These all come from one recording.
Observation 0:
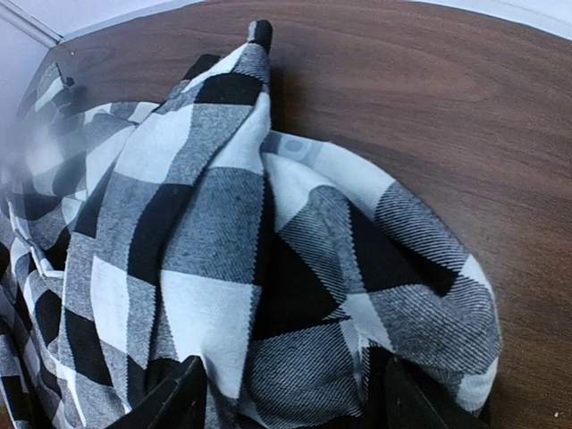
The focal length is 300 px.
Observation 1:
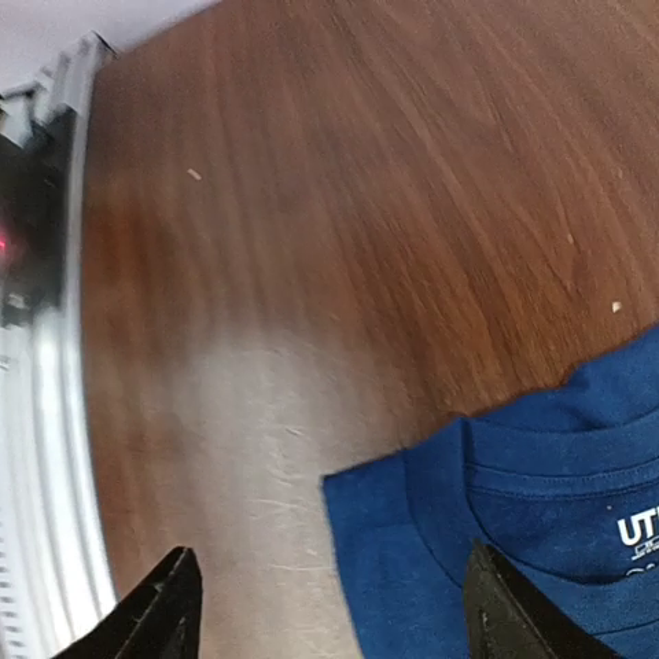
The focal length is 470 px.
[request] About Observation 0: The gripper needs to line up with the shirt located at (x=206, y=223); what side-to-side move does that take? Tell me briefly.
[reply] Best guess: 1.2 inches to the left.
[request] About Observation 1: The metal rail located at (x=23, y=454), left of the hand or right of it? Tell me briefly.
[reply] Easy: left.
